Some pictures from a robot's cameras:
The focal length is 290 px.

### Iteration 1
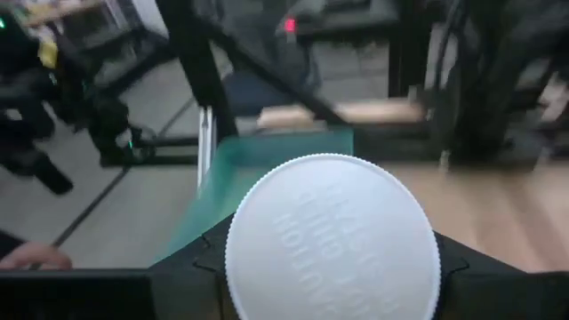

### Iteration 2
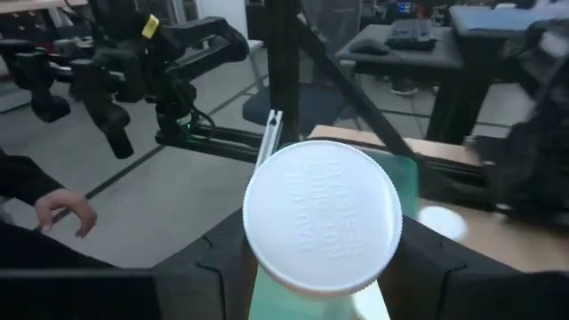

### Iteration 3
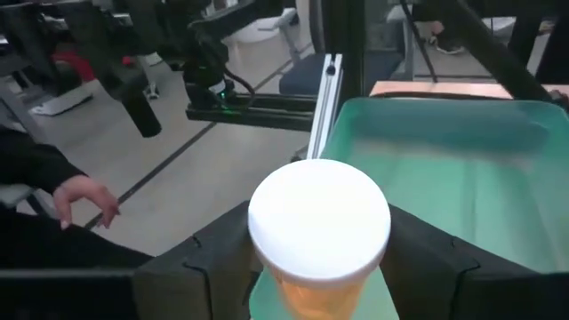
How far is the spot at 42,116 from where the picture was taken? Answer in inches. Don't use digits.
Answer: One hundred thirteen inches
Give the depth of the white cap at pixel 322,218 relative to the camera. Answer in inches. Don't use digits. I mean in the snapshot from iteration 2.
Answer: Three inches
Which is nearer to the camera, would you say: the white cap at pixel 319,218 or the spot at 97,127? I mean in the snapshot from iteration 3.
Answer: The white cap at pixel 319,218
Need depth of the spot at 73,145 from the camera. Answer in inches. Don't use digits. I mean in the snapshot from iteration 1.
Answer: Ninety-five inches
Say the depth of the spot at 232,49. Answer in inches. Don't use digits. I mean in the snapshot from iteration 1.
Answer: Fourteen inches
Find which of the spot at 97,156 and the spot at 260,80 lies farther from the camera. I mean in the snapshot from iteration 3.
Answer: The spot at 260,80
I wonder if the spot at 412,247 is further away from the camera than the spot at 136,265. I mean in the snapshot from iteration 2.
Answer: No
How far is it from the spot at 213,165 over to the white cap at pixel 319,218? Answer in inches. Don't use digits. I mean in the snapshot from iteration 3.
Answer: Sixty-seven inches
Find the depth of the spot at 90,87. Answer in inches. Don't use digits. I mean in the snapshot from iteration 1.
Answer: Eighteen inches
